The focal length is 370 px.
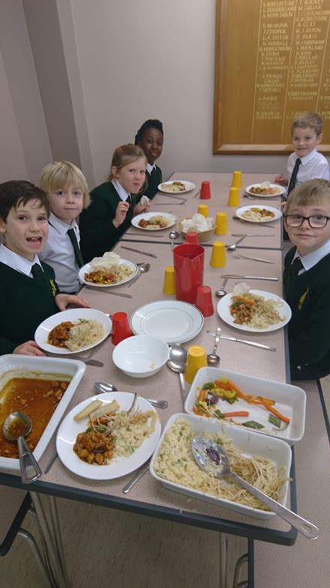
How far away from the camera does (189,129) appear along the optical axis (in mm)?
3812

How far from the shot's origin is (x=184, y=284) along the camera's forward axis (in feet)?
5.15

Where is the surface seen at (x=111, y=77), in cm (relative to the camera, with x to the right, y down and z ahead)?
(-55, -220, 377)

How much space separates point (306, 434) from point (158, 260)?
1121 millimetres

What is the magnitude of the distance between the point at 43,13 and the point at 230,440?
395cm

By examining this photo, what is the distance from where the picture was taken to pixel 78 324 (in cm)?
144

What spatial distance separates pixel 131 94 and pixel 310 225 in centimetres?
301

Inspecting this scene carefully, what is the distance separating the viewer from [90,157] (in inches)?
165

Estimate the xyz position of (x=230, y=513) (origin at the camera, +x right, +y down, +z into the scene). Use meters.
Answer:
(0.15, 0.50, 0.84)

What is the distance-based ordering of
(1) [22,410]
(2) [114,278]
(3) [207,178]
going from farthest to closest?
1. (3) [207,178]
2. (2) [114,278]
3. (1) [22,410]

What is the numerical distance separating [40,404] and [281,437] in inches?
28.2

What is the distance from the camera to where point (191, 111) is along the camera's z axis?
3.73 m

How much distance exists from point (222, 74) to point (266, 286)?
270cm

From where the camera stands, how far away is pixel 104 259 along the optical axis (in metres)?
1.89

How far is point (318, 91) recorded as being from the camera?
11.2ft

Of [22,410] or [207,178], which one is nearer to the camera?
[22,410]

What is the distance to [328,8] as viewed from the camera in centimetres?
311

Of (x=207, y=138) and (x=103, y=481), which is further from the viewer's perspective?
(x=207, y=138)

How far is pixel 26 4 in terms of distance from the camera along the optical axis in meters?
3.31

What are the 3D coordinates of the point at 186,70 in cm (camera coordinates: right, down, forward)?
(21, -215, 356)

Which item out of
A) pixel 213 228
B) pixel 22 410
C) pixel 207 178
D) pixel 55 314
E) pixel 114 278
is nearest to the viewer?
pixel 22 410

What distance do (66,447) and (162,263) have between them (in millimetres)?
1196

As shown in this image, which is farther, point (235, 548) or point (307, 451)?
point (235, 548)
